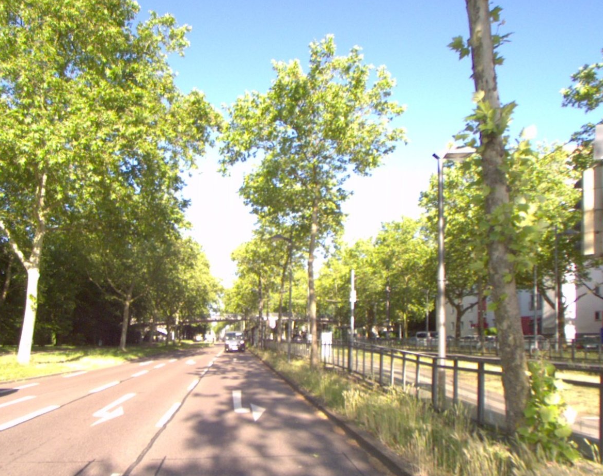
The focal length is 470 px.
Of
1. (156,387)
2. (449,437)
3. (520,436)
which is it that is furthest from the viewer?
(156,387)

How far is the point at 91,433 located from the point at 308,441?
3.93 metres

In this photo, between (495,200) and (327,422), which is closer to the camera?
(495,200)

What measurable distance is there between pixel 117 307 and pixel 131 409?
182 ft

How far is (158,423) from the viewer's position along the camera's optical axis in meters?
8.44

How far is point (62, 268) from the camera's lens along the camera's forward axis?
4391 centimetres

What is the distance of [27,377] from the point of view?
16811 millimetres

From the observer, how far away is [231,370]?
22146mm

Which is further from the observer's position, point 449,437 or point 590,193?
point 590,193

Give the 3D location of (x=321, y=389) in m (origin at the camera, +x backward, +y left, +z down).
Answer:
(-10.02, -0.37, 3.26)

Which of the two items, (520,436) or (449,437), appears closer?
(520,436)

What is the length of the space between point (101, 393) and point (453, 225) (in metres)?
23.2

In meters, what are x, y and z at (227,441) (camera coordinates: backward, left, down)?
(-6.97, 1.22, 3.20)

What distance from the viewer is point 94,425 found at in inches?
326

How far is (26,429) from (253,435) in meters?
4.52

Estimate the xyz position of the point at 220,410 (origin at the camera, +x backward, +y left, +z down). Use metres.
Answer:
(-9.95, 1.87, 3.82)

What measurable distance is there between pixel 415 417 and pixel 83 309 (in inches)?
2104

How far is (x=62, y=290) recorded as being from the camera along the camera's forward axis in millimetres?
43224

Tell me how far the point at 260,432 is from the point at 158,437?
5.87 ft

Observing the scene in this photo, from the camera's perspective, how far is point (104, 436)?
23.9ft

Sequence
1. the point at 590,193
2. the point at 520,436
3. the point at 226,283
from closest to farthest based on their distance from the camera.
the point at 520,436, the point at 590,193, the point at 226,283

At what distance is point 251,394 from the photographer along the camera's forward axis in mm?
12642

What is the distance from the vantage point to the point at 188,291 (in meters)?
50.2
